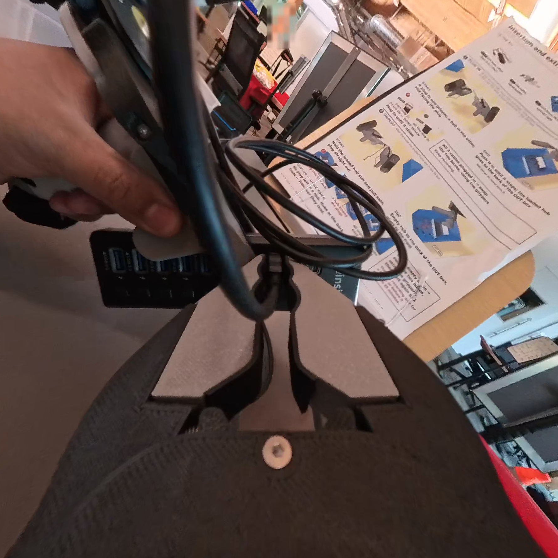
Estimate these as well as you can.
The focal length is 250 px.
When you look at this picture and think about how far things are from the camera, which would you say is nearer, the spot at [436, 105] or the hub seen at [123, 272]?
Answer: hub seen at [123, 272]
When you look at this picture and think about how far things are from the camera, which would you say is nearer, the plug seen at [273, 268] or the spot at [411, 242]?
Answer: plug seen at [273, 268]
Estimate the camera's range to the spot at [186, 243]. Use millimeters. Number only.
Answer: 139
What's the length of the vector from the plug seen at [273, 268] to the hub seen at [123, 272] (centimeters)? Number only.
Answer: 10
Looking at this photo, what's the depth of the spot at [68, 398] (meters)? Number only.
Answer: 0.14
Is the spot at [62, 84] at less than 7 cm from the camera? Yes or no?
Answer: No
